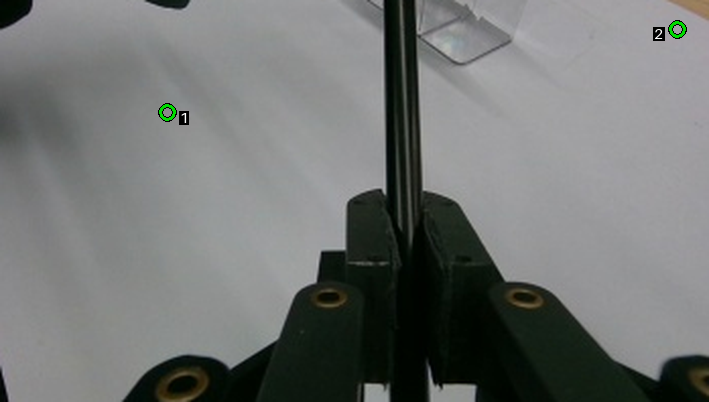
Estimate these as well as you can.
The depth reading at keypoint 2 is 13.2 in.
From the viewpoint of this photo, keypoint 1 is 10.7 in away.
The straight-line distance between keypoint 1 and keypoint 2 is 14.9 in.
